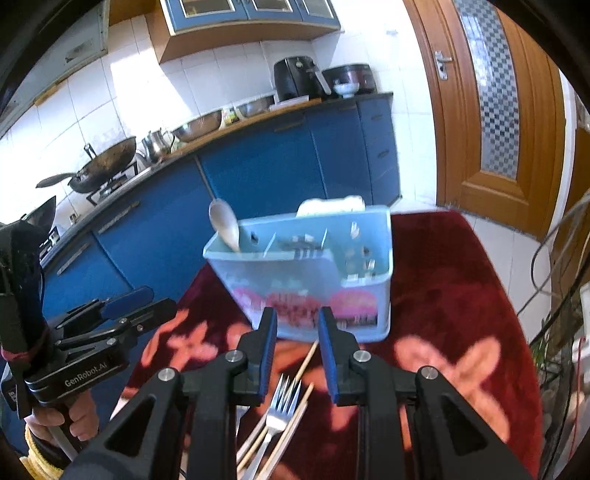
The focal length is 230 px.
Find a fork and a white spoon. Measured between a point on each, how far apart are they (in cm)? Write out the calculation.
Fork: pixel (283, 402), depth ≈ 20.7 cm
White spoon: pixel (222, 217), depth ≈ 25.4 cm
Offset in the image plane ≈ 21.5 cm
Depth offset = 25.4 - 20.7 = 4.7 cm
Distance = sqrt(offset in the image plane^2 + depth offset^2) = sqrt(21.5^2 + 4.7^2) = 22.0 cm
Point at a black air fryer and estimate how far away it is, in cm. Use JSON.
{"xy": [298, 75], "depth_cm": 87.2}
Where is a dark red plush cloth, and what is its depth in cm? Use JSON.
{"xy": [453, 319], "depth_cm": 22.8}
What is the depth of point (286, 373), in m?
0.241
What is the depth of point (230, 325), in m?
0.325
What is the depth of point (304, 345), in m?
0.269
